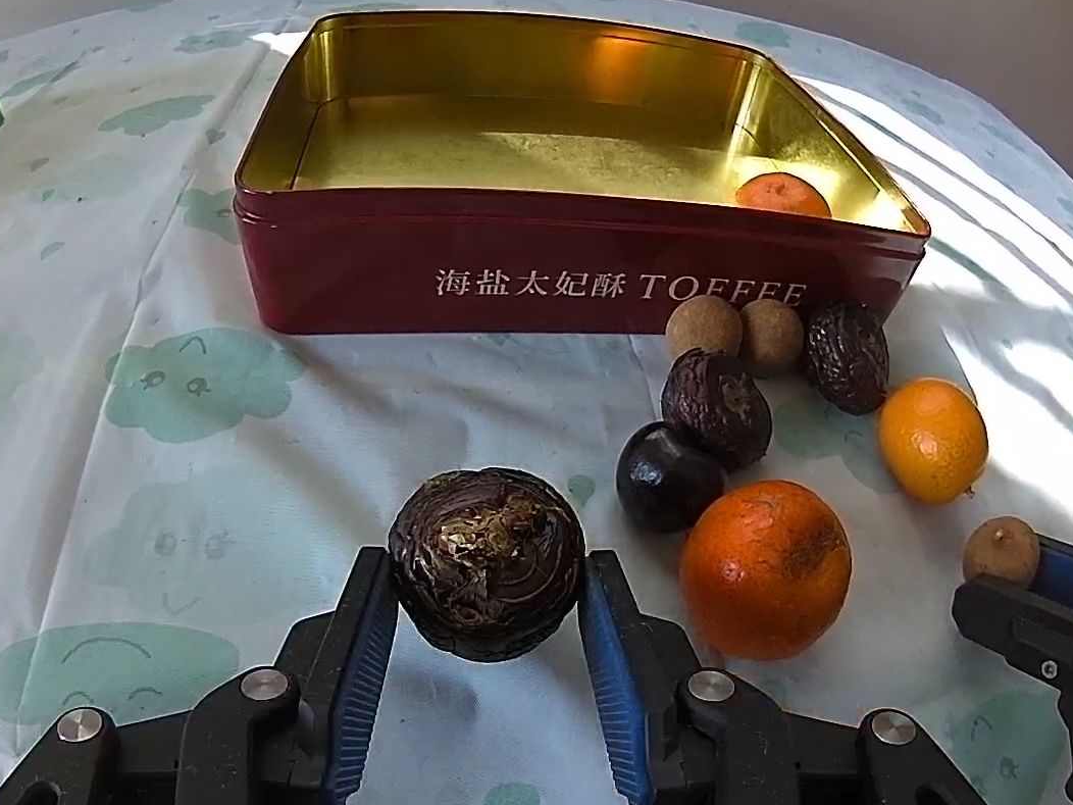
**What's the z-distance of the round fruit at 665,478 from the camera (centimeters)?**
14.3cm from the camera.

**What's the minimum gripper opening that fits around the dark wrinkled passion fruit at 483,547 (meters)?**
0.035m, roughly.

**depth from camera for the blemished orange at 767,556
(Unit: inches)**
I'd estimate 4.6in.

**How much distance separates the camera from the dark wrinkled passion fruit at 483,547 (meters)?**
Around 0.107m.

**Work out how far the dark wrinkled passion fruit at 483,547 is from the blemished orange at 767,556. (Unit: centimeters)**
Best guess: 5.9cm.

